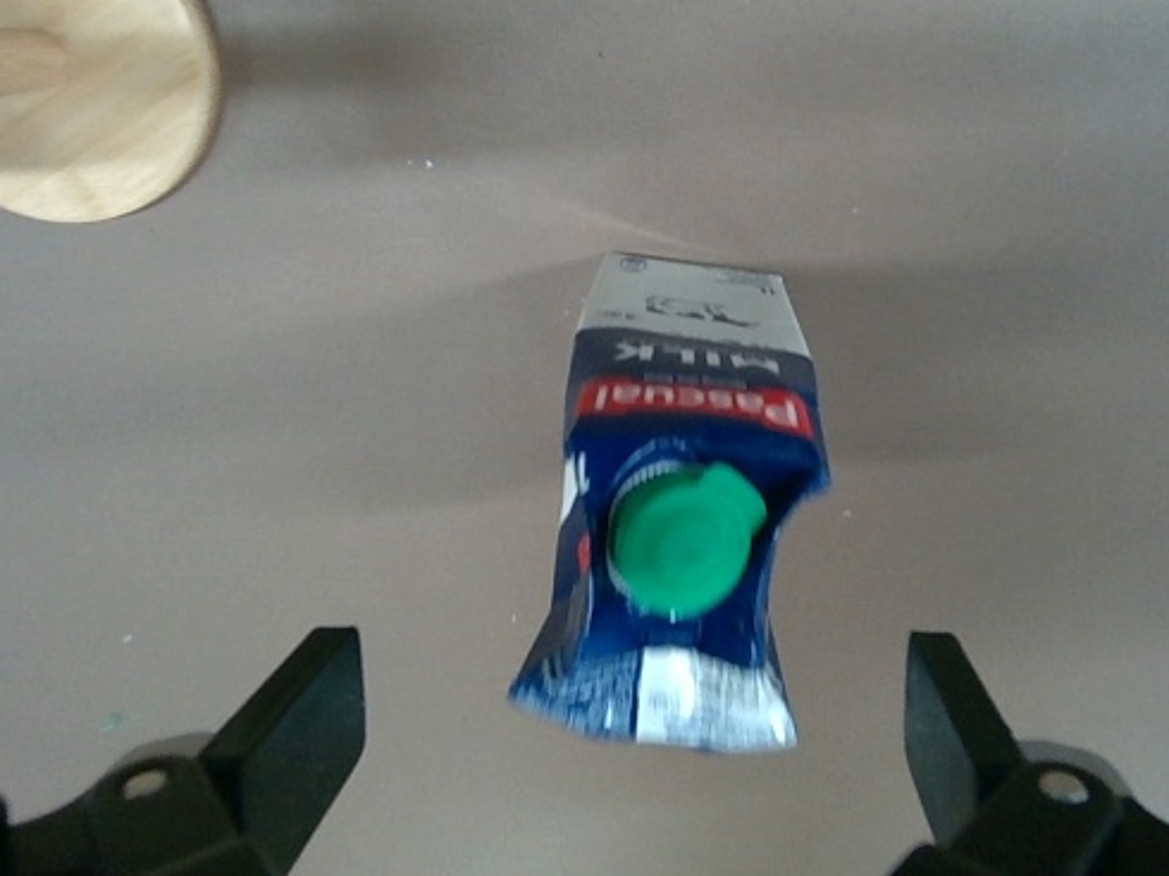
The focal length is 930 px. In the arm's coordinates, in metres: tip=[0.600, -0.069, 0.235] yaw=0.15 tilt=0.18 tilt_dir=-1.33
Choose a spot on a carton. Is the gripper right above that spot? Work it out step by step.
Carton: pixel (681, 514)
Where the gripper would land: (642, 572)
Error right in the picture ≈ 0.009 m
Error up in the picture ≈ 0.012 m
Picture right, in the arm's axes = (cos(yaw), sin(yaw)) = (cos(0.15), sin(0.15)) = (0.989, 0.149)
Picture up, in the arm's axes = (-sin(yaw), cos(yaw)) = (-0.149, 0.989)
Move = error right * picture right + error up * picture up = 0.009 * (0.989, 0.149) + 0.012 * (-0.149, 0.989) = (0.007, 0.013) m
Goal = tip + move = (0.600, -0.069) + (0.007, 0.013) = (0.607, -0.056) m
Length of the move = sqrt(0.007^2 + 0.013^2) = 0.015 m
Lined up (within 0.02 m)? 0.015 < 0.02, so yes
